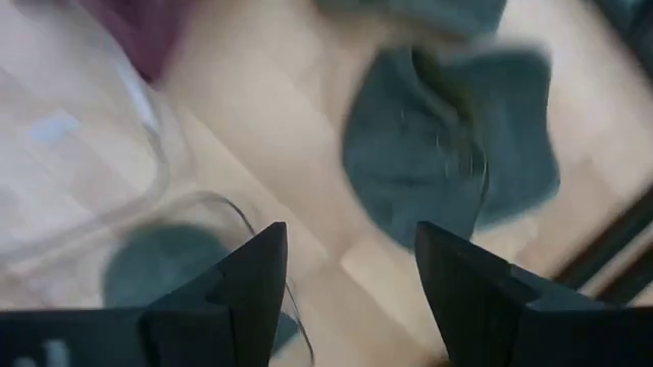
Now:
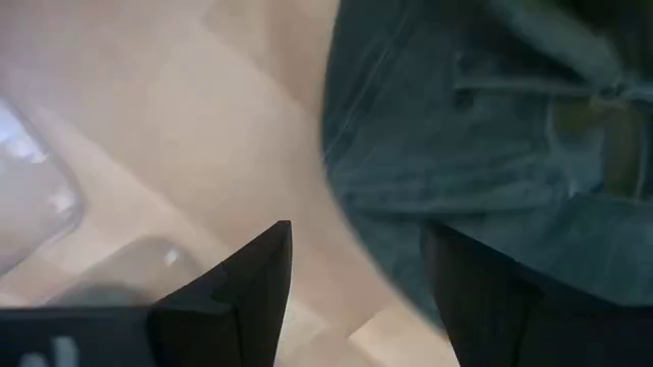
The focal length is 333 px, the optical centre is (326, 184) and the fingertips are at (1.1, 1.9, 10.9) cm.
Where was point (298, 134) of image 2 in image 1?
[329, 140]
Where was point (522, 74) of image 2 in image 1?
[428, 123]
